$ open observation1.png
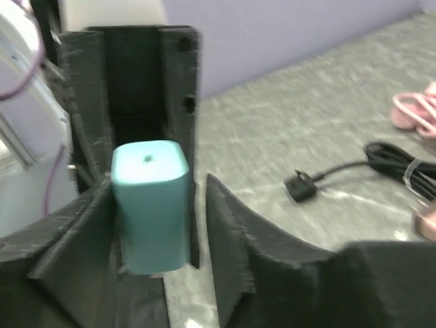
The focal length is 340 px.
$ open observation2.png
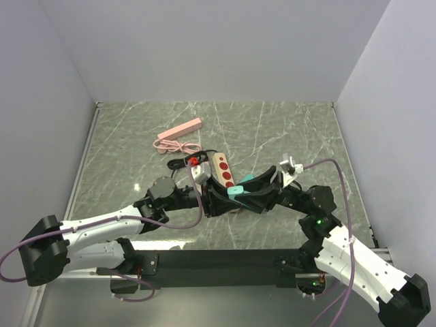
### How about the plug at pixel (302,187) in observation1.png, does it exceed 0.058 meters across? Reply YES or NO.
NO

